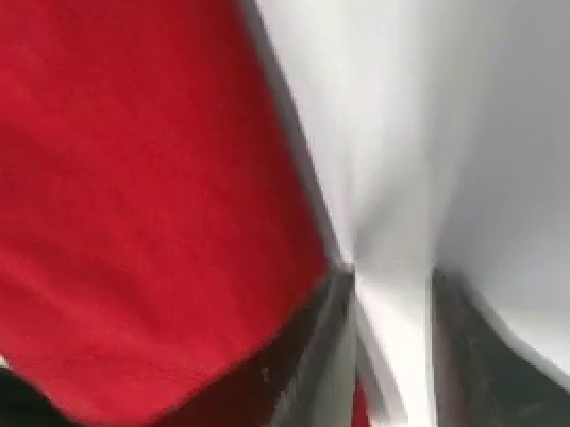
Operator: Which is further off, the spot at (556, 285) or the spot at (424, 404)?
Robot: the spot at (424, 404)
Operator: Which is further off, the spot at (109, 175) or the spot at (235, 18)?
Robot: the spot at (109, 175)
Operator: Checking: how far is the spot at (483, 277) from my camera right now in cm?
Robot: 15.8 cm
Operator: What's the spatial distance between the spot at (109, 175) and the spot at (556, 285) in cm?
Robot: 9.3 cm
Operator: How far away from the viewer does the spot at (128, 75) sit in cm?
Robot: 15.8 cm
